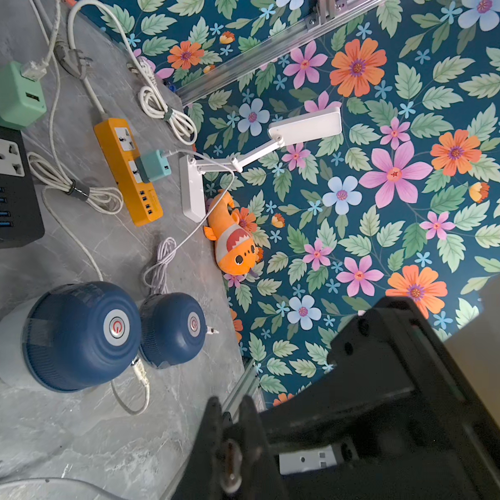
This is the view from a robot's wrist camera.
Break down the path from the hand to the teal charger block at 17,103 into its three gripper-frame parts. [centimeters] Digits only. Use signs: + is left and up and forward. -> (19.8, 8.7, 22.2)
